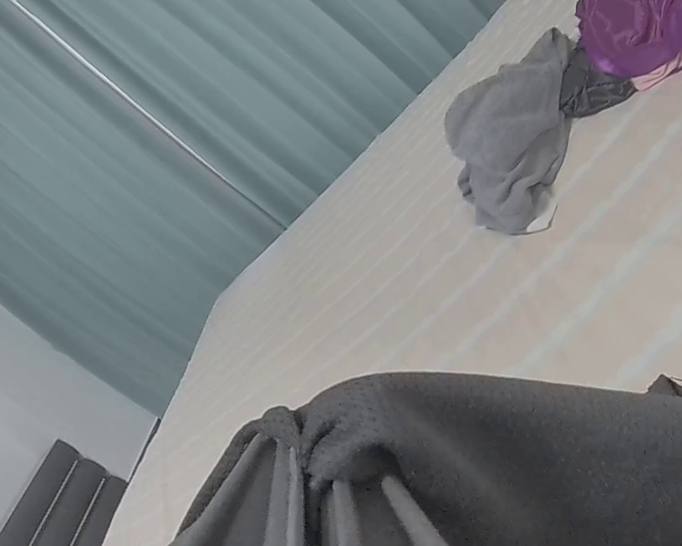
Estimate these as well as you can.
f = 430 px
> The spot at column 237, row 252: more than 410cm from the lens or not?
No.
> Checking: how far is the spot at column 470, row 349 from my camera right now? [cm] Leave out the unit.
44.1
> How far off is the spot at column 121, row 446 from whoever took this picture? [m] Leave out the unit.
2.341
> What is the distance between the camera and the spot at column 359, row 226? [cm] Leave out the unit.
93.5
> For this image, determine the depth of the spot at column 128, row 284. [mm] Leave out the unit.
2062
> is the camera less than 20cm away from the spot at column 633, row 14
No.
